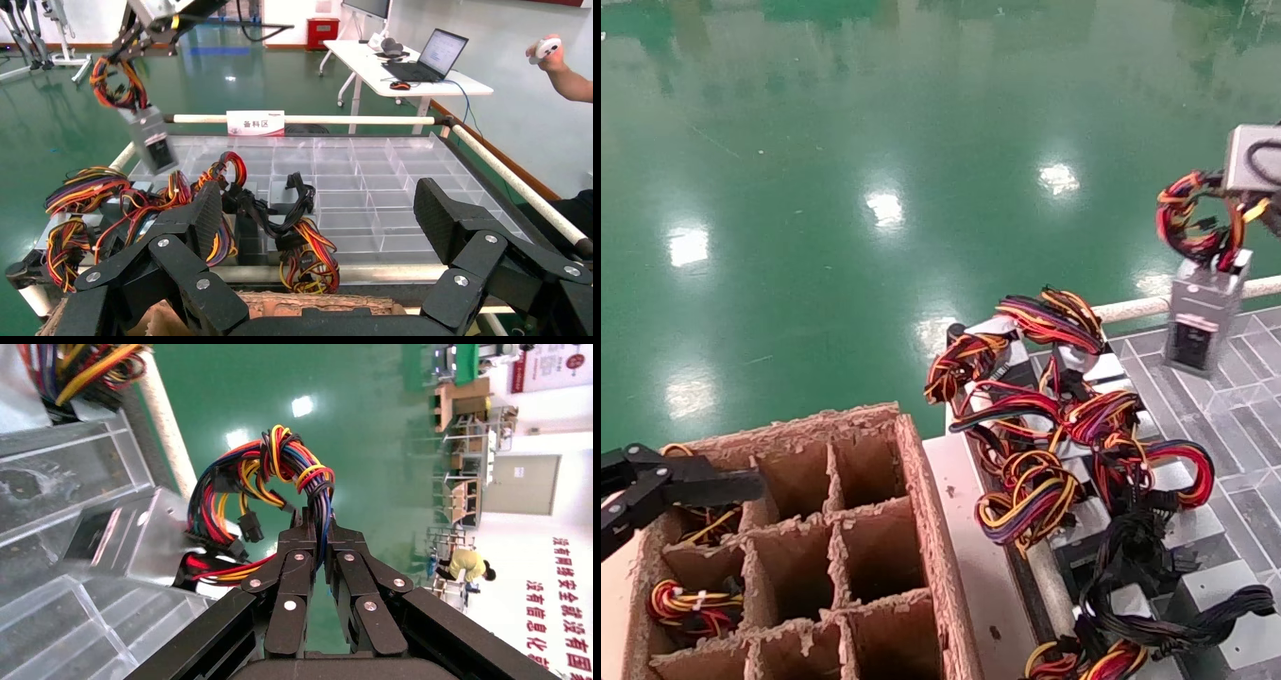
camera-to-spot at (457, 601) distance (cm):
526.4
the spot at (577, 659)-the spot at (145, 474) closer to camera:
spot at (145, 474)
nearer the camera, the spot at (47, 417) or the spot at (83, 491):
spot at (47, 417)
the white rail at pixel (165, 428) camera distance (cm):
39.7
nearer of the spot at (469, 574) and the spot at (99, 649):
spot at (99, 649)
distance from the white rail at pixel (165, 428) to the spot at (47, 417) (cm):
17.9
